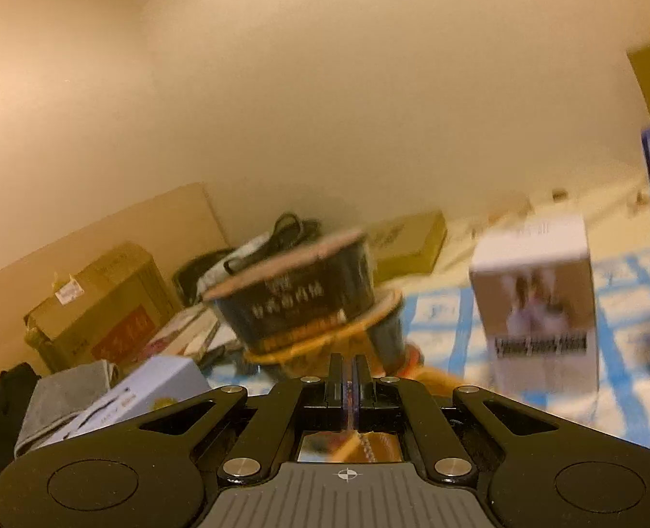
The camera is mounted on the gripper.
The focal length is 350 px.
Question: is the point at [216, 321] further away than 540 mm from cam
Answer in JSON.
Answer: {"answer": true}

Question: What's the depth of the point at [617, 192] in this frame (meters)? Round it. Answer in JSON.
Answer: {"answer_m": 0.78}

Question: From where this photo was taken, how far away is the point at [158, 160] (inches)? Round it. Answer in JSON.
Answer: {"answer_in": 54}

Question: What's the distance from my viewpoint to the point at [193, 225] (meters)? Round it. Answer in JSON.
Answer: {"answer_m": 1.40}

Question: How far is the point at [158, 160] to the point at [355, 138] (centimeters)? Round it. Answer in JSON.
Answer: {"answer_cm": 83}

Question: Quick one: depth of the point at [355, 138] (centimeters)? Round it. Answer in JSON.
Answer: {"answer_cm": 116}

